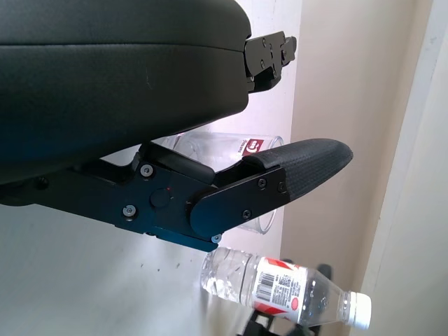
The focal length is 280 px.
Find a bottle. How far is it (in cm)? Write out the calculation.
Position in the image: (279, 286)
Edges: (203, 265), (369, 317)
Apparent span = √((369 - 203)² + (317 - 265)²) = 174 px
True span ≈ 18.3 cm
Distance from the camera = focal length · true span / apparent span = 280 · 18.3 / 174 = 29.4 cm
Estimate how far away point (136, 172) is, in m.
0.09
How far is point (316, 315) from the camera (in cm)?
28.3
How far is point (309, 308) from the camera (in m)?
0.28
